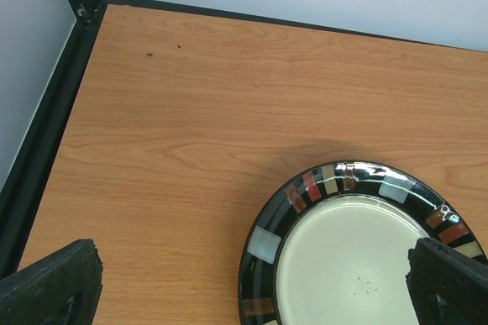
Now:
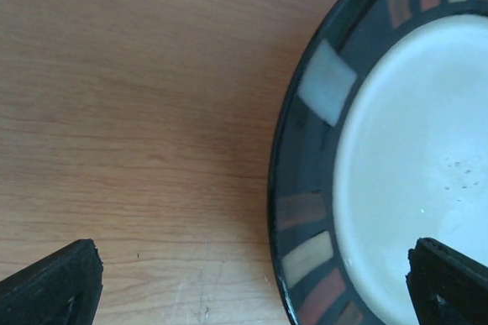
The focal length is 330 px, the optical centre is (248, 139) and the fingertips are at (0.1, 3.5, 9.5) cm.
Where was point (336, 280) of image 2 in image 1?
out of view
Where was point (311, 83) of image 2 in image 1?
[254, 245]
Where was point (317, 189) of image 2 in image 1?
[266, 296]
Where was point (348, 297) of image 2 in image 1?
out of view
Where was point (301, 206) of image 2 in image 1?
[256, 305]
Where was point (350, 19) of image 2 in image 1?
[270, 214]
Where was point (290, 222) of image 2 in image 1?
[251, 312]
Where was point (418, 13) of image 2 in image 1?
[310, 203]
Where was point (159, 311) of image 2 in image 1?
out of view
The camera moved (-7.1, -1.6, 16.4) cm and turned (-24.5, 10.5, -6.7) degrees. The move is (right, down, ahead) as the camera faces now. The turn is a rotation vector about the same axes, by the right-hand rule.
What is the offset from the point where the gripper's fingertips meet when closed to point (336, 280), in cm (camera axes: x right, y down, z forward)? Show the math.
In image 1: out of view, so can't triangulate
Depth by eye ≈ 13.2 cm
Right of the camera = (x - centre x) · depth / focal length = (336 - 248) · 13.2 / 330 = 3.5 cm
Down from the camera = (y - centre y) · depth / focal length = (280 - 139) · 13.2 / 330 = 5.6 cm
Offset = (right, down, depth) - fingertips = (3.5, 5.6, 13.2) - (0.1, 3.5, 9.5) = (3.4, 2.1, 3.7) cm
Would the fingertips close on that exact spot? no
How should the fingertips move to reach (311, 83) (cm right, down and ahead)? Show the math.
In image 1: (254, 245)
Lens distortion: small
With the camera's turn undone = (254, 245) rotated by (24.5, -10.5, 6.7) degrees = (189, 97)
Parallax in x = 189 - 311 = -122 px
Pixels from centre = 189 - 248 = -59 px
Depth = (focal length · move right - pixels from centre · move ahead) / parallax = (330 · (-7.1) - (-59) · 16.4) / (-122) = (-2343 - (-967.6)) / (-122) = -1375.4 / (-122) = 11.3 cm
Right of the camera = (x - centre x) · depth / focal length = (311 - 248) · 11.3 / 330 = 2.2 cm
Down from the camera = (y - centre y) · depth / focal length = (83 - 139) · 11.3 / 330 = -1.9 cm
Offset = (right, down, depth) - fingertips = (2.2, -1.9, 11.3) - (0.1, 3.5, 9.5) = (2.1, -5.4, 1.8) cm
Would the fingertips close on that exact spot? no
